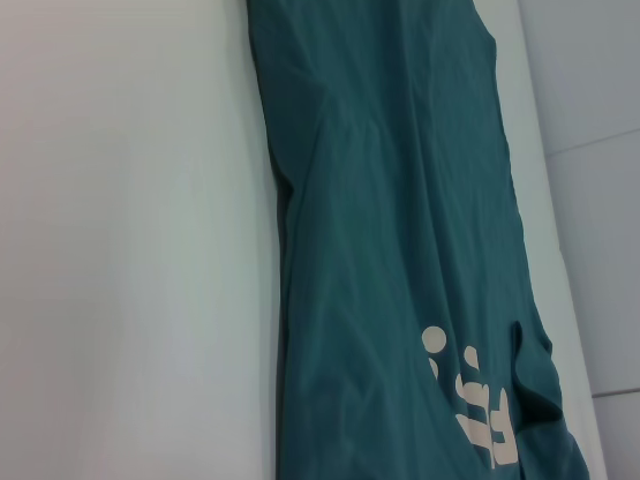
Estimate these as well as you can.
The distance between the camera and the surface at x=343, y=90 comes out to 0.319 m.
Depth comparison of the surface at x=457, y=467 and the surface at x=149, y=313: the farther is the surface at x=457, y=467.
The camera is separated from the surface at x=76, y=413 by 0.145 m.
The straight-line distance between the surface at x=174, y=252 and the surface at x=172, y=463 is 0.054 m.
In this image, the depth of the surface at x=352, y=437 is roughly 0.222 m.
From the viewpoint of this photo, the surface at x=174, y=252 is 0.187 m away.
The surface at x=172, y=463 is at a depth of 0.167 m.
